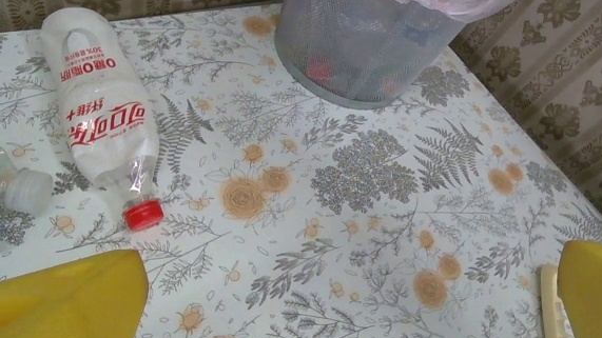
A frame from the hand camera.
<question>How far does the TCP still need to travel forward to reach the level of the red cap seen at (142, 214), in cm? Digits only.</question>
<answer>20</answer>
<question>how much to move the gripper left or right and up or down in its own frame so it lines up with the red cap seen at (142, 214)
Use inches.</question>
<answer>7 to the left, then 6 down</answer>
